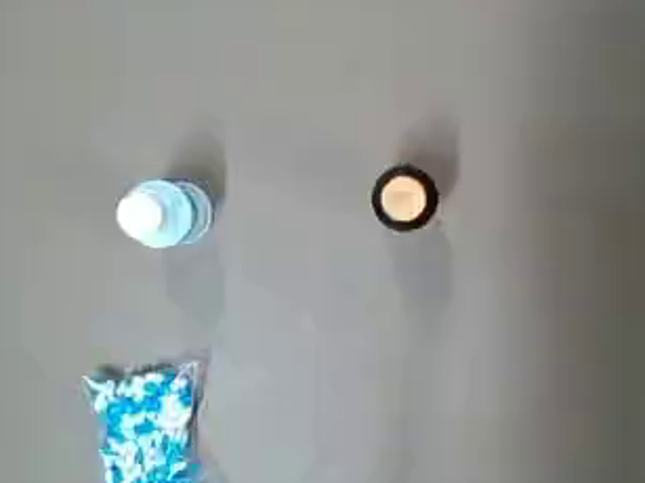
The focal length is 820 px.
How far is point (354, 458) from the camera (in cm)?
63.8
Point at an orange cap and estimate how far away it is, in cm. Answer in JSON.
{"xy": [406, 196], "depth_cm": 52.4}
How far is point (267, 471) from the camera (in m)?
0.64
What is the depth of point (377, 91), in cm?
60.9
